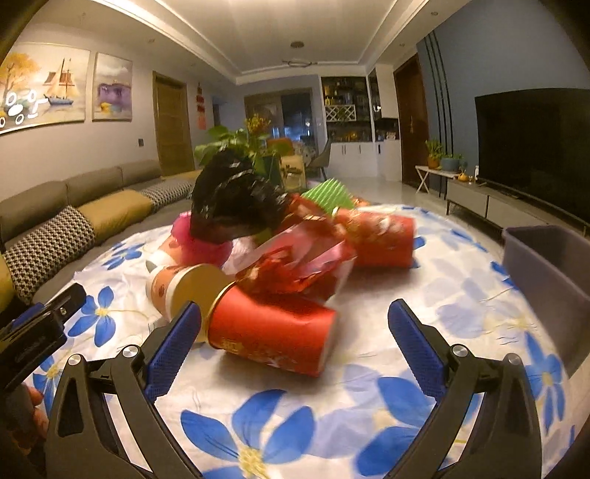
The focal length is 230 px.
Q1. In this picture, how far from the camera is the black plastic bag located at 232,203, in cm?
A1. 18.1 cm from the camera.

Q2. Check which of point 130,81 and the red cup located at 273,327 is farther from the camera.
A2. Point 130,81 is the farther one.

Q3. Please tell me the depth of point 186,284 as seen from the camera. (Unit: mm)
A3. Somewhere near 168 mm.

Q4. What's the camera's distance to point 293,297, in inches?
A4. It's roughly 6.3 in from the lens.

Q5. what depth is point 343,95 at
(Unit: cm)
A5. Maybe 416.2 cm.

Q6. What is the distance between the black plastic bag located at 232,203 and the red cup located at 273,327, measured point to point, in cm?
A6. I'd say 10.4 cm.

